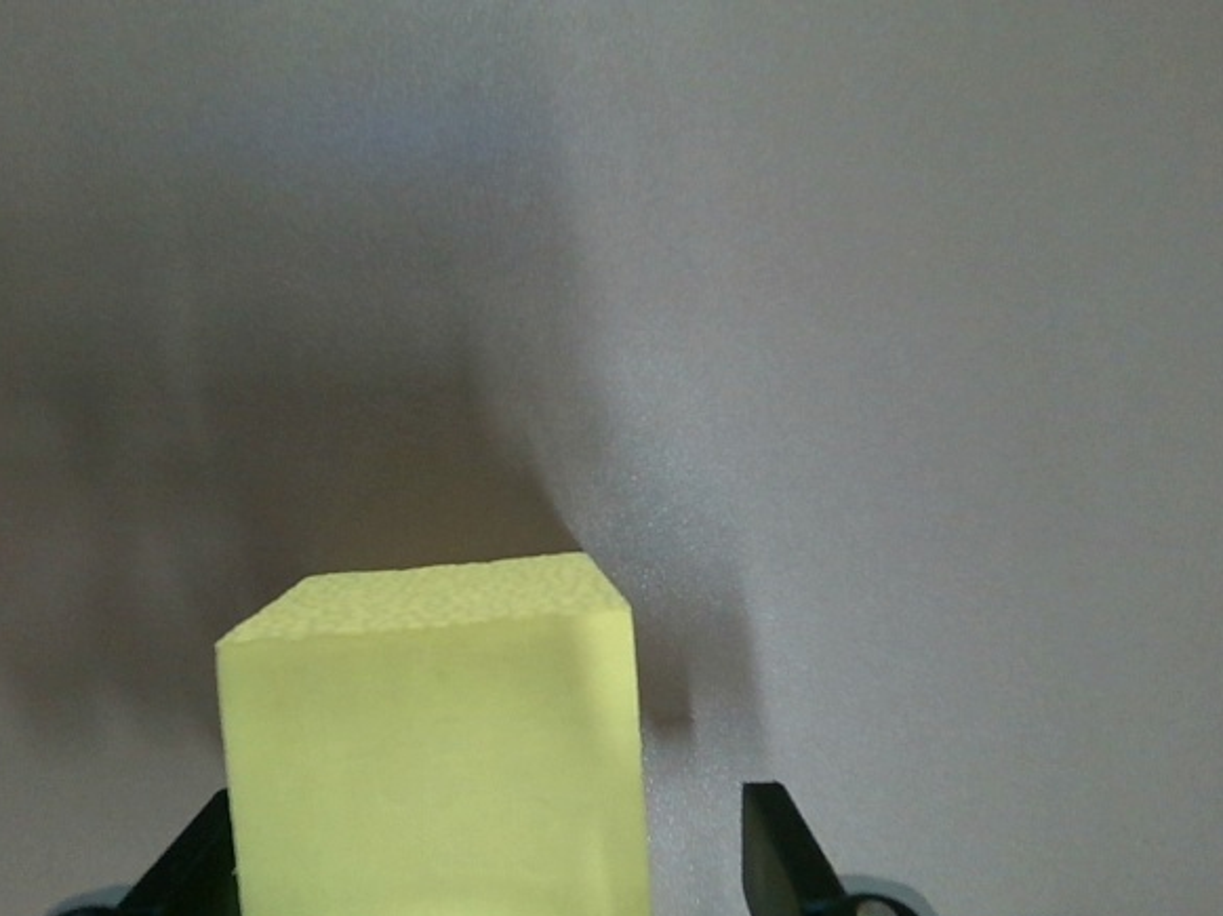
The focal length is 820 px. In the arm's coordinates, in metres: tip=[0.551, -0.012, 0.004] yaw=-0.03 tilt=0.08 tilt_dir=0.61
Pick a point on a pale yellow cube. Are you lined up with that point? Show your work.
Pale yellow cube: pixel (440, 790)
Spot straight below the gripper: (504, 805)
Error right in the picture: about -0.010 m
Error up in the picture: about 0.024 m
Picture right, in the arm's axes = (cos(yaw), sin(yaw)) = (cos(-0.03), sin(-0.03)) = (1.000, -0.030)
Picture up, in the arm's axes = (-sin(yaw), cos(yaw)) = (0.030, 1.000)
Move = error right * picture right + error up * picture up = -0.010 * (1.000, -0.030) + 0.024 * (0.030, 1.000) = (-0.009, 0.024) m
Goal = tip + move = (0.551, -0.012) + (-0.009, 0.024) = (0.542, 0.012) m
Distance to move = sqrt((-0.009)^2 + 0.024^2) = 0.026 m
Lined up (within 0.02 m)? 0.026 >= 0.02, so no
